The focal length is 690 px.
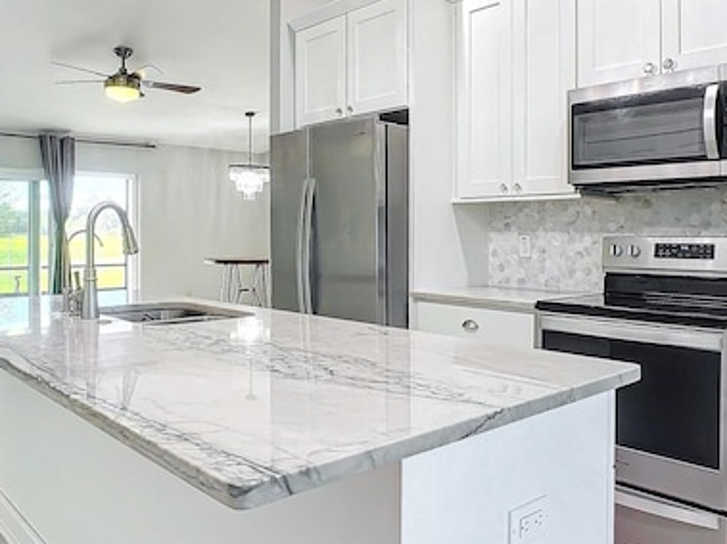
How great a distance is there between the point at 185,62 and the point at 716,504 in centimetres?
540

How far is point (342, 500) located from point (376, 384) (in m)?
0.24

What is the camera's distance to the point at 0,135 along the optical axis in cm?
770

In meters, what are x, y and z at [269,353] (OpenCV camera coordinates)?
(-0.22, 0.19, 1.67)

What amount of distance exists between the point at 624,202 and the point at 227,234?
7.53 m

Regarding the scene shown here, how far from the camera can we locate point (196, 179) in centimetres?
955

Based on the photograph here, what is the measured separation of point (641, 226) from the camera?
3.03 metres

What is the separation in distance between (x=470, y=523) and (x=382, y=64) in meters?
2.61

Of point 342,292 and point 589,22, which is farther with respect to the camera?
point 342,292

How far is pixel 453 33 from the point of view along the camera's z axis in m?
3.38

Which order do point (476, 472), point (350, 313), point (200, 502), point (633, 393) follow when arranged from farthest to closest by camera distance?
point (350, 313), point (633, 393), point (200, 502), point (476, 472)

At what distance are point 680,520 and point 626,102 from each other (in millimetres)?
1537

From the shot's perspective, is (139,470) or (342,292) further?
(342,292)

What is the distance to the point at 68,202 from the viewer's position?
8.09 m

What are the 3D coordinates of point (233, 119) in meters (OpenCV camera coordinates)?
(-1.56, -1.83, 8.11)

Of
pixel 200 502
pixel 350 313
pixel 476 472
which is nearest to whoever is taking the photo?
pixel 476 472

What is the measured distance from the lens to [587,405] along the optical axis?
56.8 inches

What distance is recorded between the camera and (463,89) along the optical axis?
335cm

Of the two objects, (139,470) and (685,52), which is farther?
(685,52)

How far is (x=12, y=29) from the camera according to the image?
517 cm

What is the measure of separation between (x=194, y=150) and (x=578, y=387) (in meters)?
8.86

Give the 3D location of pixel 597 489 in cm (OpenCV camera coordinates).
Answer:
(49, 45, 147)

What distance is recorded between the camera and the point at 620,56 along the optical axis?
2720 mm
